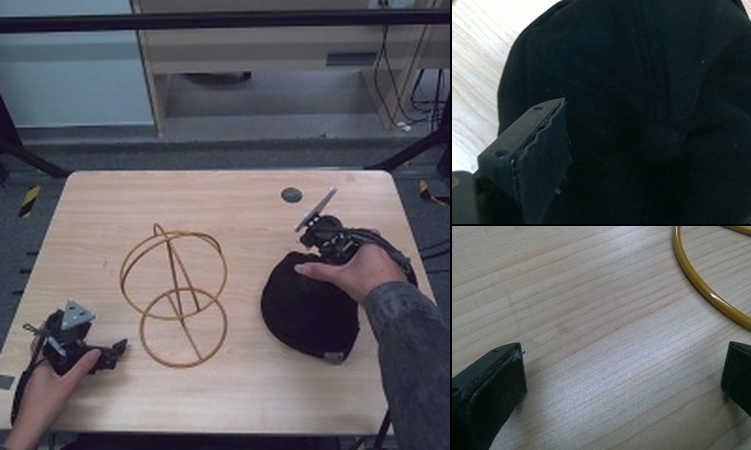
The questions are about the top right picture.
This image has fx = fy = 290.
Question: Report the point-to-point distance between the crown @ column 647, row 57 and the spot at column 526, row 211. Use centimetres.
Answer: 7.7 centimeters.

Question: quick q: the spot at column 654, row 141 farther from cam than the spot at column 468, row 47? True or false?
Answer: False.

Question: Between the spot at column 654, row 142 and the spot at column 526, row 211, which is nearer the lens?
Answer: The spot at column 526, row 211.

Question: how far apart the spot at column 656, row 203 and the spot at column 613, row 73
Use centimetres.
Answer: 6.2 centimeters.

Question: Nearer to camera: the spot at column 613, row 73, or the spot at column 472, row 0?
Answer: The spot at column 613, row 73.

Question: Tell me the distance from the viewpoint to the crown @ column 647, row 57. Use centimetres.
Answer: 12.1 centimeters.

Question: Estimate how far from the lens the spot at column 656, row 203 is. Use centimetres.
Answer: 13.0 centimeters.

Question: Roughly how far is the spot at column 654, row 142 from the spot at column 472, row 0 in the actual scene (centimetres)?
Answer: 17.7 centimeters.

